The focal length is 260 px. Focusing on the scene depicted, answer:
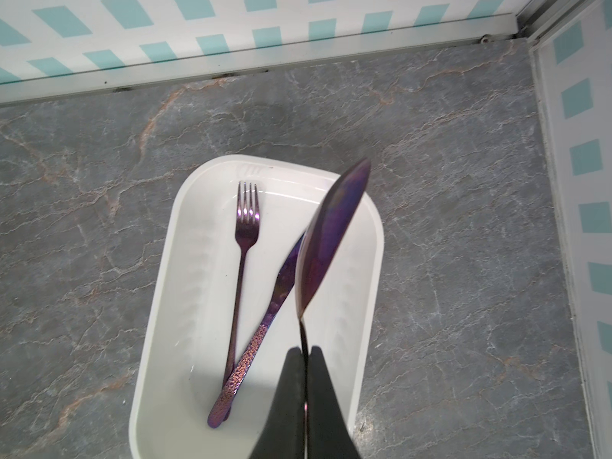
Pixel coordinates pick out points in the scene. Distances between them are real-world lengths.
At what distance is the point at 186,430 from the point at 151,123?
280 millimetres

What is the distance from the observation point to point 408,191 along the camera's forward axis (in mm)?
263

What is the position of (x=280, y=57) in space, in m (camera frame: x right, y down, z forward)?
(-0.029, -0.184, 0.286)

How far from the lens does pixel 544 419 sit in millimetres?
261

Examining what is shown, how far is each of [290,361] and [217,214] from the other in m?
0.194

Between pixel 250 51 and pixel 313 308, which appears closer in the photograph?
pixel 313 308

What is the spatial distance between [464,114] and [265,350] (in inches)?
12.00

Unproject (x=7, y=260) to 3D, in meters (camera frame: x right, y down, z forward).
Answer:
(-0.306, 0.030, 0.264)

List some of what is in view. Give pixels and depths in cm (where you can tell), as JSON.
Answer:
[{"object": "knife", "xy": [262, 330], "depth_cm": 25.3}, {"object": "fork", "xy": [240, 274], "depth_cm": 25.5}, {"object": "white bin", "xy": [167, 278], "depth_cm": 19.9}, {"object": "spoon", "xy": [330, 242]}]

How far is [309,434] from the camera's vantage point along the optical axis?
0.062 m

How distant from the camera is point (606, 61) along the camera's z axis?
9.56 inches

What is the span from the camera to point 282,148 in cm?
26.3

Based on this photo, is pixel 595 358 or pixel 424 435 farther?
pixel 595 358

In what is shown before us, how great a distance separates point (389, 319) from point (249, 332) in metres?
0.141

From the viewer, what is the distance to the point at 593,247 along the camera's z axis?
27.8 centimetres

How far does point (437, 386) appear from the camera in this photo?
26.1cm

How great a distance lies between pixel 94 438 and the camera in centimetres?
26.2
